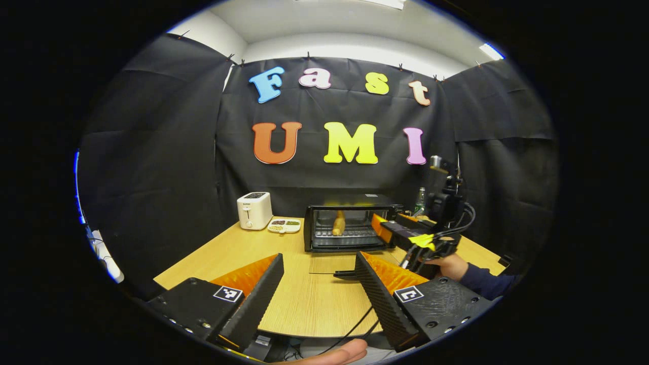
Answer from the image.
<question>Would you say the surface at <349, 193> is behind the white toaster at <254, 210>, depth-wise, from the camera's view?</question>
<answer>yes</answer>
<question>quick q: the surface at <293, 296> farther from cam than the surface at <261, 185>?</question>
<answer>no</answer>
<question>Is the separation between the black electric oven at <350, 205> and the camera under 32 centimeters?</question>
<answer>no</answer>
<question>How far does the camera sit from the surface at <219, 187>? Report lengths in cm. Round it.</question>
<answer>around 92 centimeters</answer>
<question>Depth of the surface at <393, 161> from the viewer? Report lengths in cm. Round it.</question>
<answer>around 98 centimeters</answer>
